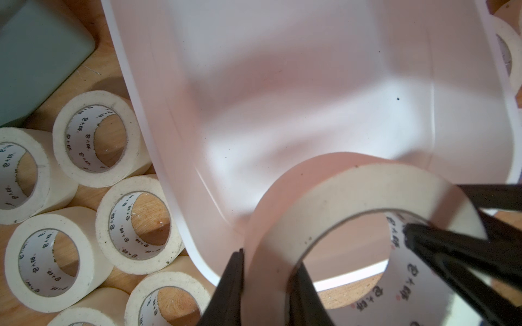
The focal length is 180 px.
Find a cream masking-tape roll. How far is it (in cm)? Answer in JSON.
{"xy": [80, 117], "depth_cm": 23.6}
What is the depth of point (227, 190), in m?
0.254
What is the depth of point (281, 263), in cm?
6.7
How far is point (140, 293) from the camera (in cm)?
22.5
